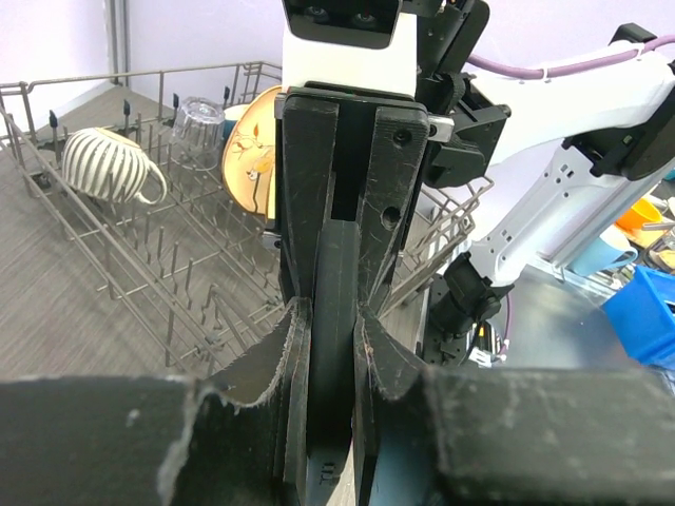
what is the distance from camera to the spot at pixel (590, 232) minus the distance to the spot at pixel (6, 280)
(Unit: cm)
35.1 cm
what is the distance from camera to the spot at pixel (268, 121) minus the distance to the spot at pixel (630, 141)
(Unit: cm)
21.7 cm
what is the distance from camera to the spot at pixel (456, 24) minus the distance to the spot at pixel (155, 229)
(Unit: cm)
-39.9 cm
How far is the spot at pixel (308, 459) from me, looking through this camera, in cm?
11.3 cm
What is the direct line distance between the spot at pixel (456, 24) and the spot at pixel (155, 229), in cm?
53.0 cm
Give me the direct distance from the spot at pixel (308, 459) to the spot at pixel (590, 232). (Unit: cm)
91.1 cm
